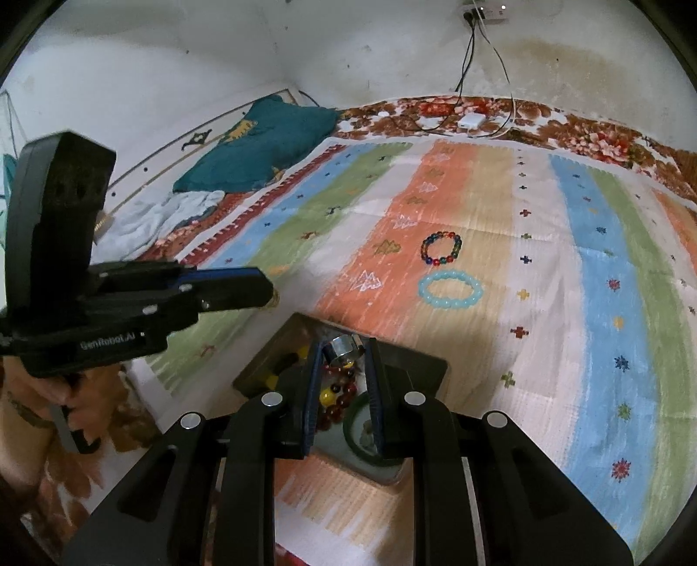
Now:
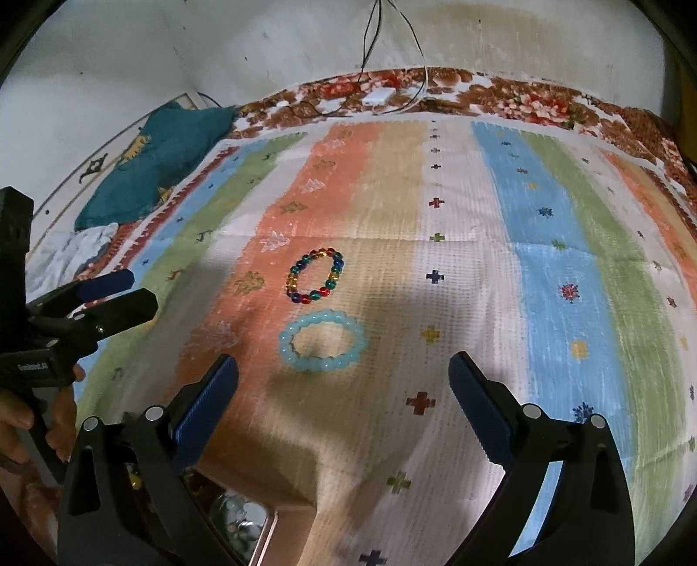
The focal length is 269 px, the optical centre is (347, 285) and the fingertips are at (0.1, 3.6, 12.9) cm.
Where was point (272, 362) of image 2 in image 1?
[412, 301]
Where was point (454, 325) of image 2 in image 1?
[538, 291]
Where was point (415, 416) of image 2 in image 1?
[516, 339]
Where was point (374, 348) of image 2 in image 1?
[486, 298]
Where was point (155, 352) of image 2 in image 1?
[296, 289]
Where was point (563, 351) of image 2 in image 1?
[608, 320]
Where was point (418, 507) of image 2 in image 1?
[520, 399]
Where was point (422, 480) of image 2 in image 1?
[522, 382]
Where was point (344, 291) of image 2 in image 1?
[464, 261]
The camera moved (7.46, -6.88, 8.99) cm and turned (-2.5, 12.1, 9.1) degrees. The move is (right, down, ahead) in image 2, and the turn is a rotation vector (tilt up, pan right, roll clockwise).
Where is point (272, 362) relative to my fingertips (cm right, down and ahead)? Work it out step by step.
Match in image 1: (412, 301)
Lens distortion: too large to triangulate
Estimated depth: about 21.6 cm
Right of the camera: about -6.4 cm
Down from the camera: about 6.6 cm
From the fingertips = (right, down, depth) - fingertips = (-6.4, 6.6, 21.6) - (0.1, 3.6, 12.9) = (-6.5, 3.0, 8.7) cm
Between the fingers? no
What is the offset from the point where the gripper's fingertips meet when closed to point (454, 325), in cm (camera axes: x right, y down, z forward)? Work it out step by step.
Match in image 1: (538, 291)
Lens distortion: too large to triangulate
Estimated depth: about 20.4 cm
Right of the camera: about 8.7 cm
Down from the camera: about 3.3 cm
From the fingertips = (right, down, depth) - fingertips = (8.7, 3.3, 20.4) - (0.1, 3.6, 12.9) = (8.6, -0.3, 7.5) cm
Between the fingers? no
